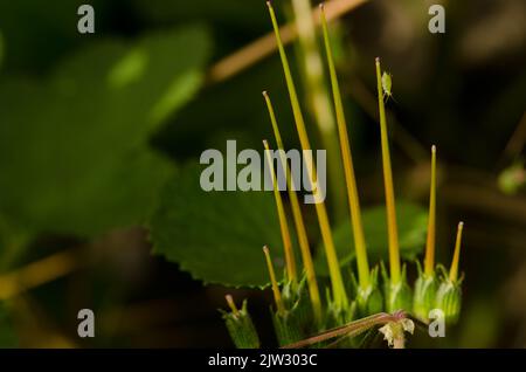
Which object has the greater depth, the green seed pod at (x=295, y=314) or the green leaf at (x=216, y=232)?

green leaf

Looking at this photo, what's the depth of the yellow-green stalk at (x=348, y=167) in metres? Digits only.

0.150

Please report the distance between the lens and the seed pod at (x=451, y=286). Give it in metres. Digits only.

0.154

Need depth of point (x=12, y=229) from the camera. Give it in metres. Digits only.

0.212

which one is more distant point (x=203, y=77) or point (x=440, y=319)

point (x=203, y=77)

